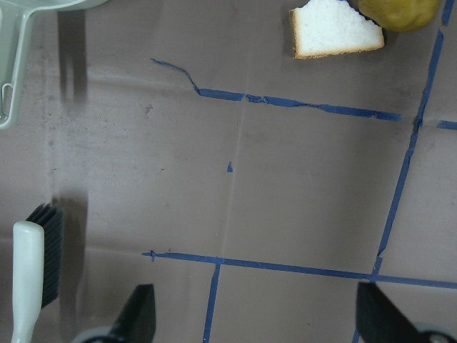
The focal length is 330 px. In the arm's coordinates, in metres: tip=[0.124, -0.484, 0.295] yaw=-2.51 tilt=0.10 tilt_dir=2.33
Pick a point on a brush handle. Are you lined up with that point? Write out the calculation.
Brush handle: pixel (27, 234)
Where the gripper would land: (236, 168)
Gap right in the picture ≈ -0.264 m
Gap up in the picture ≈ -0.067 m
Picture right, in the arm's axes = (cos(yaw), sin(yaw)) = (cos(-2.51), sin(-2.51)) = (-0.807, -0.590)
Picture up, in the arm's axes = (-sin(yaw), cos(yaw)) = (0.590, -0.807)
Move = gap right * picture right + gap up * picture up = -0.264 * (-0.807, -0.590) + (-0.067) * (0.590, -0.807) = (0.174, 0.210) m
Goal = tip + move = (0.124, -0.484) + (0.174, 0.210) = (0.298, -0.274) m
Distance to move = sqrt(0.174^2 + 0.210^2) = 0.273 m
Lined up (within 0.02 m)? 0.273 >= 0.02, so no
